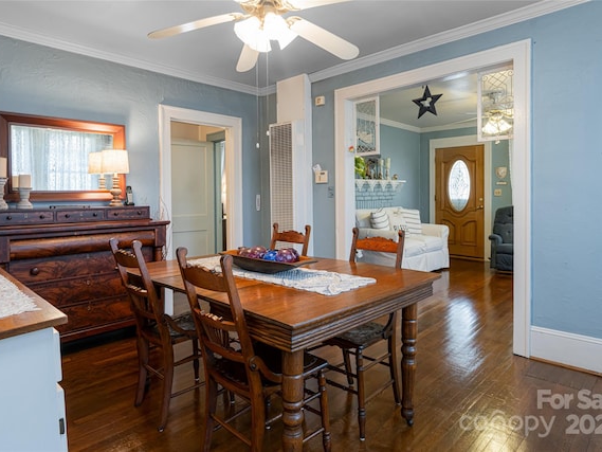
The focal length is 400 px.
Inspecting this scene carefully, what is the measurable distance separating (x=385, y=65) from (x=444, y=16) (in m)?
0.77

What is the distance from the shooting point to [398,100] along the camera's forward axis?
557 cm

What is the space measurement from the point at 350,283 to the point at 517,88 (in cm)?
204

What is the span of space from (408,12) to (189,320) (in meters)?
2.53

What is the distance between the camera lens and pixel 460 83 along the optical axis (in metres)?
4.72

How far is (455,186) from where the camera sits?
740 cm

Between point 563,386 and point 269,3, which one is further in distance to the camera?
point 563,386

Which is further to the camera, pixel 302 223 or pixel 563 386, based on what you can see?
pixel 302 223

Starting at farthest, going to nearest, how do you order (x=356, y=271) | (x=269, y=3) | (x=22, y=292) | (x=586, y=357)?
1. (x=586, y=357)
2. (x=356, y=271)
3. (x=269, y=3)
4. (x=22, y=292)

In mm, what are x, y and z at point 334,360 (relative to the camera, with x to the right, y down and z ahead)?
(241, 953, 2797)

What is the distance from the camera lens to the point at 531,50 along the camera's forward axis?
272cm

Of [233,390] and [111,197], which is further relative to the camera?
[111,197]

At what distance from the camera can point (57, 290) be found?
2.89 m

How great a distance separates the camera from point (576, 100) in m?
2.55

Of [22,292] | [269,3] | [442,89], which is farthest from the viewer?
[442,89]

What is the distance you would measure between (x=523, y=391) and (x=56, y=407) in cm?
237

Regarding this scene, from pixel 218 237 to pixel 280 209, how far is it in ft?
6.37

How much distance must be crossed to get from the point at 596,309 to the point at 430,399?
1302 millimetres

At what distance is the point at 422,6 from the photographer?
2710 millimetres

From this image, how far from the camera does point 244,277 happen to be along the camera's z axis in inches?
79.7

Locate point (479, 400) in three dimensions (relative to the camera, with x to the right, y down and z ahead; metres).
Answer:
(1.01, 0.98, 2.21)

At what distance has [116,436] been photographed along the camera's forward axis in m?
1.94

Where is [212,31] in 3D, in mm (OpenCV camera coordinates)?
(-693, -1521, 3101)
